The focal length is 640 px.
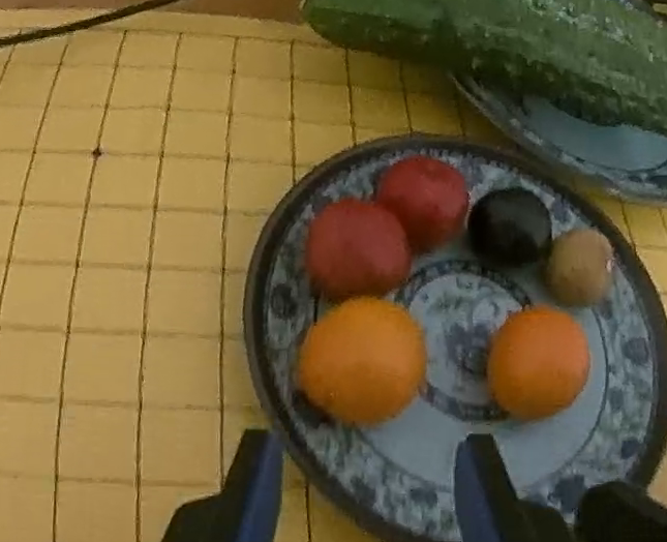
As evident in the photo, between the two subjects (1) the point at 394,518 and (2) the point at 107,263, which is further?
(2) the point at 107,263

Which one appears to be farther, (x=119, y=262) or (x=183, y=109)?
(x=183, y=109)

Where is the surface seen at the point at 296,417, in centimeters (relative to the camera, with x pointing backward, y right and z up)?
(-17.0, -1.0, -4.0)

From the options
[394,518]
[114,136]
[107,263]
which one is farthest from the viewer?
[114,136]

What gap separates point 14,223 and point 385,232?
0.121 m

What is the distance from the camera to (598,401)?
0.198 metres

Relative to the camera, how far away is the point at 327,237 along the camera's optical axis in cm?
17.7

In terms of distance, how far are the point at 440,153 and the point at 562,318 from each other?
0.079 m

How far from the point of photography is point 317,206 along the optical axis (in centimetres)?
20.5

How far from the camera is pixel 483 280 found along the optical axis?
0.700ft

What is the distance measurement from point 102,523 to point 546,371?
0.431ft

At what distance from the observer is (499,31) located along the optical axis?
209 millimetres

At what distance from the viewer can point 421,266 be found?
0.210m

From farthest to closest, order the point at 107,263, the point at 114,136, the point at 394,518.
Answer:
the point at 114,136 > the point at 107,263 > the point at 394,518

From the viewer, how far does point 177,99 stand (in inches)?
9.06

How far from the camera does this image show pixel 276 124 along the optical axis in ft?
0.766

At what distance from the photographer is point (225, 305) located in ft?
0.636

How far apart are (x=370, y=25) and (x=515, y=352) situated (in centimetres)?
12.1

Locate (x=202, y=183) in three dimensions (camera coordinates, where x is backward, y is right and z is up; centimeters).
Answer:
(-21.4, -4.5, 3.0)

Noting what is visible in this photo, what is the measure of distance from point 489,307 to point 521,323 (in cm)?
3.0

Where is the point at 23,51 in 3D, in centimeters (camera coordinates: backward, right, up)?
(-22.7, -12.8, 9.0)

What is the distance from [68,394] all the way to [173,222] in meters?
0.066

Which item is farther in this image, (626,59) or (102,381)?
(626,59)
